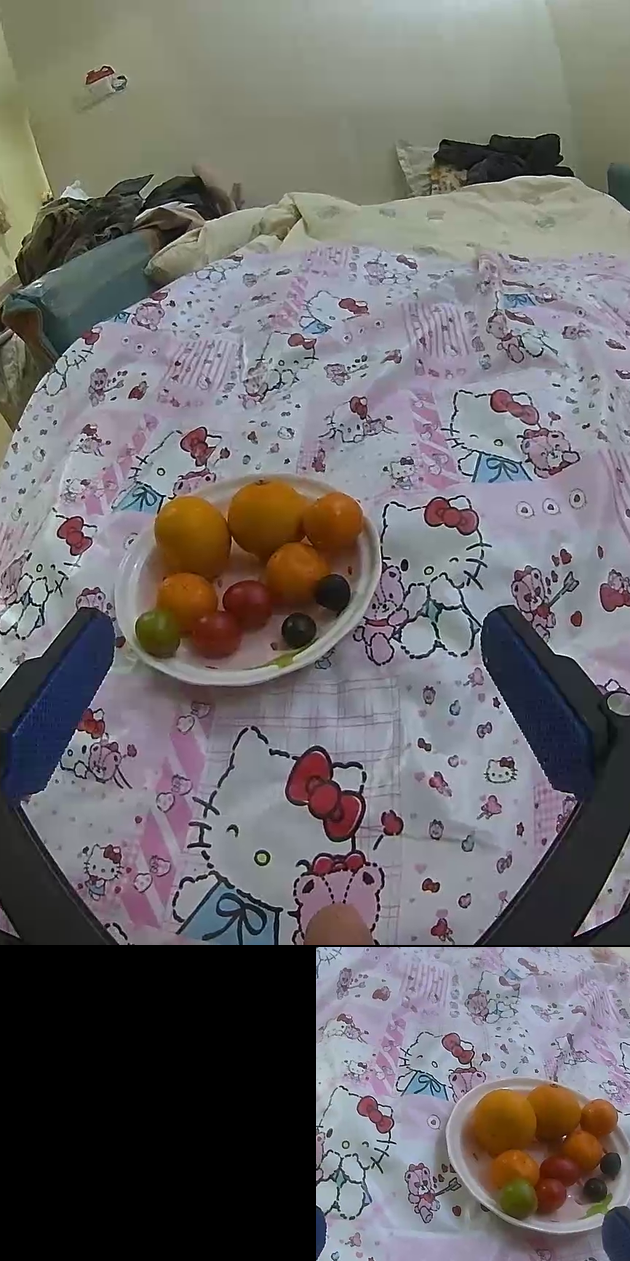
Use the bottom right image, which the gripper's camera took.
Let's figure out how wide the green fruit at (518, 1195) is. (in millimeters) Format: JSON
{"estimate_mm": 31}

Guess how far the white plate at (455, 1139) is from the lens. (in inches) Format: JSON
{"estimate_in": 12.1}

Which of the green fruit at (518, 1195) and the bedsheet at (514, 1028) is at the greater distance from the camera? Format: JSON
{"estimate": "bedsheet"}

